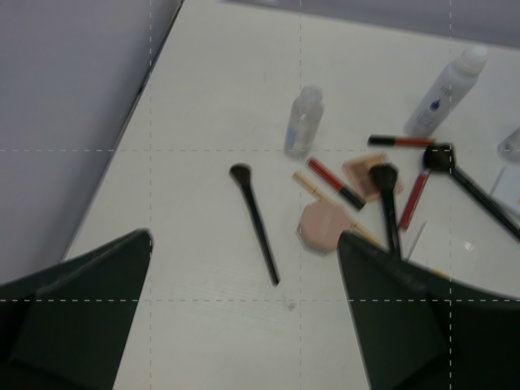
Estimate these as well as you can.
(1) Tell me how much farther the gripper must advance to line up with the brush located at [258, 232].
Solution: 5.9in.
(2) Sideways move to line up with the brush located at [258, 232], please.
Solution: 0.3in to the right.
